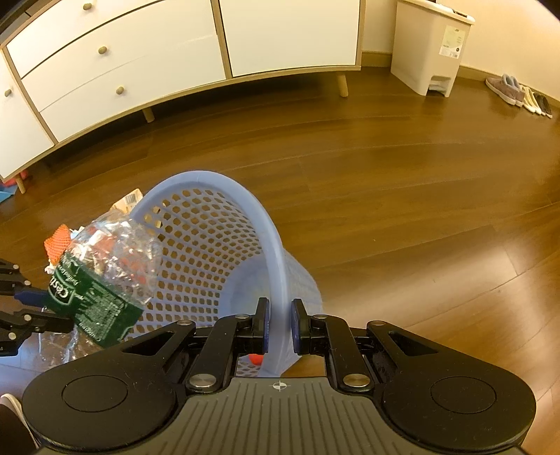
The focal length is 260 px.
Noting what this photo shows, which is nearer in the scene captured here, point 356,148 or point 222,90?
point 356,148

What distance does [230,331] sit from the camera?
85mm

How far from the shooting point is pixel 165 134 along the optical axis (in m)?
0.694

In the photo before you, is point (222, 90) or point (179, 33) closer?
point (179, 33)

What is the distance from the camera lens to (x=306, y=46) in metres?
0.570

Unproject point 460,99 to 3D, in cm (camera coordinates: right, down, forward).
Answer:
(78.8, -61.2, 69.1)

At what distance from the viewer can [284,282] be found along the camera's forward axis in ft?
0.402

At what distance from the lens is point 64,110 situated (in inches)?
23.80

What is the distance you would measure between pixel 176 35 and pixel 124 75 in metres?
0.203

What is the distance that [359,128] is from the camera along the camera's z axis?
605 millimetres

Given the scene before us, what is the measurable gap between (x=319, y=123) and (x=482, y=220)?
482 millimetres

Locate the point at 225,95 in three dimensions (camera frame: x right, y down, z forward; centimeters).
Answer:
(-12.8, -52.7, 76.3)

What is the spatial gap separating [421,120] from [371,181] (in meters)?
0.360

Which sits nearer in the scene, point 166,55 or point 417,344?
point 417,344

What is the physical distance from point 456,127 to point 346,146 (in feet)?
1.442

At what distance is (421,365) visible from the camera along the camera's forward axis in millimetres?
59

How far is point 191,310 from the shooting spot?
0.234m
